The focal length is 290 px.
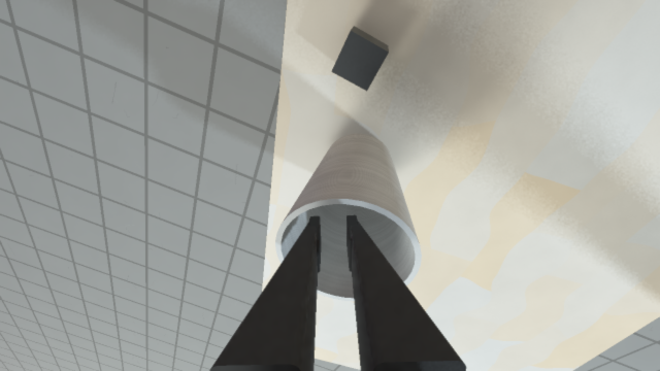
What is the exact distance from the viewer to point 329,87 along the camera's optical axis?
0.642ft

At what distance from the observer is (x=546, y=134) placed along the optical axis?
0.192 meters

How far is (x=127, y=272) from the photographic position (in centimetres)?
36.5

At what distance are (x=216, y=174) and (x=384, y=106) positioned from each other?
0.156m

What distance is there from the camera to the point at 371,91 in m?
0.193

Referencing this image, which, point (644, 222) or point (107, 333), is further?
point (107, 333)

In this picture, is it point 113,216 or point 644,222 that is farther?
point 113,216

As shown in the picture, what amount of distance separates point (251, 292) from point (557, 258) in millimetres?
318

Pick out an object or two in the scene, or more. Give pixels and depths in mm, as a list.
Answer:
- block [360, 58]: 160 mm
- cup [358, 184]: 139 mm

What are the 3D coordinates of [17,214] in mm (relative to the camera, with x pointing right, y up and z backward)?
(-363, -34, -331)

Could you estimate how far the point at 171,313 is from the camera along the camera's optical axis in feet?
1.340

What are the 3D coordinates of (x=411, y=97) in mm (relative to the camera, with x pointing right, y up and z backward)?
(55, 59, -192)

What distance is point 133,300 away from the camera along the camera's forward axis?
0.403m

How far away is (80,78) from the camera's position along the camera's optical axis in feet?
0.725

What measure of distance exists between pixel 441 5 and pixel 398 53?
0.033 meters

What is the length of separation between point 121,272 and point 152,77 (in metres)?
0.282

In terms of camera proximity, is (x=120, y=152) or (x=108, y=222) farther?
(x=108, y=222)

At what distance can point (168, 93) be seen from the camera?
8.54 inches
